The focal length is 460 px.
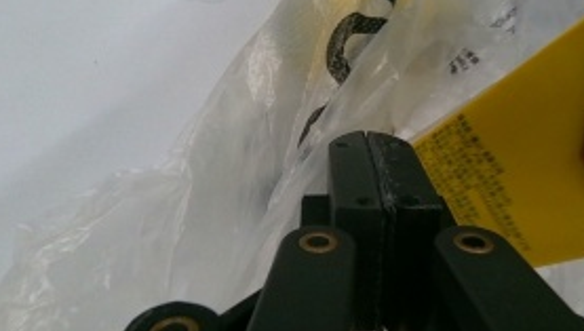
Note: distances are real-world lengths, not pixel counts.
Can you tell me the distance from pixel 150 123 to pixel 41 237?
0.152 feet

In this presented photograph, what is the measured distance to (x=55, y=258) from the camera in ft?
0.427

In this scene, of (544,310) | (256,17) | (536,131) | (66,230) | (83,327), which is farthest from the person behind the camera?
(256,17)

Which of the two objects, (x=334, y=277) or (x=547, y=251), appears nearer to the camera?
(x=334, y=277)

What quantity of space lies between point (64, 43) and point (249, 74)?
6.2 cm

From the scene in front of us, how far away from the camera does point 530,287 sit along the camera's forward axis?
61mm

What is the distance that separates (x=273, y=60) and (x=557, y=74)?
0.112m

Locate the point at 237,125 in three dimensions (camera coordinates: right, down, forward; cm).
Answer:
(-1.9, -1.4, 15.9)

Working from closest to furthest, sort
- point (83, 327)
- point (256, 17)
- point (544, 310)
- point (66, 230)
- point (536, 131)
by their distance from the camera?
point (544, 310) → point (536, 131) → point (83, 327) → point (66, 230) → point (256, 17)

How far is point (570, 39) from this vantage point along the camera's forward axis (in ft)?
0.233

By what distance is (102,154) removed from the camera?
145mm

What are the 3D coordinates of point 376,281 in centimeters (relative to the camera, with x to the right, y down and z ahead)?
(1.5, 2.1, 8.1)

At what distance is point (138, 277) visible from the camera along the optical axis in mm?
122

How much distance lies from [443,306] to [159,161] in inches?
3.98

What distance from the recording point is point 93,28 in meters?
0.159

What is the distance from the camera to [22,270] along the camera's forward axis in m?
0.128

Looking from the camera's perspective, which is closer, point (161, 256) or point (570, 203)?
point (570, 203)

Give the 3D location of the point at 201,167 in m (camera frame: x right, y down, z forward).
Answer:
(-0.028, 0.001, 0.146)

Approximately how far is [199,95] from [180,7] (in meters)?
0.038

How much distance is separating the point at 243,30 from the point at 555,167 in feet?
0.414

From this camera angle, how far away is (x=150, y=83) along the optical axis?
15.7cm

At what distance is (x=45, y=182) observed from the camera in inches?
5.40

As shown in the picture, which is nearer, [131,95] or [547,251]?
[547,251]
